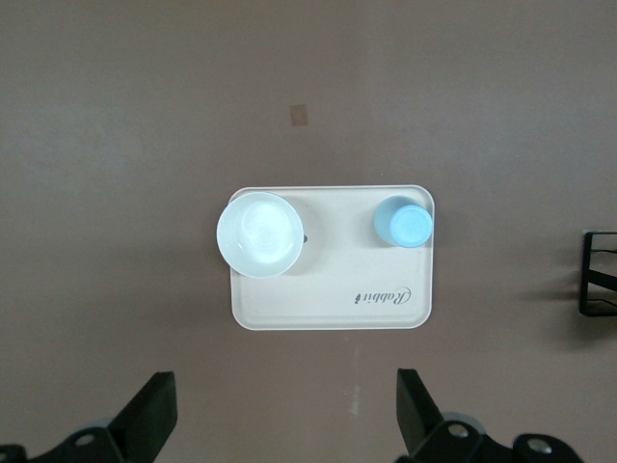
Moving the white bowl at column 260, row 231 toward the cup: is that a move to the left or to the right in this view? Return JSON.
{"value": "right"}
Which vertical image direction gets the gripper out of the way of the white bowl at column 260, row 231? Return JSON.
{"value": "down"}
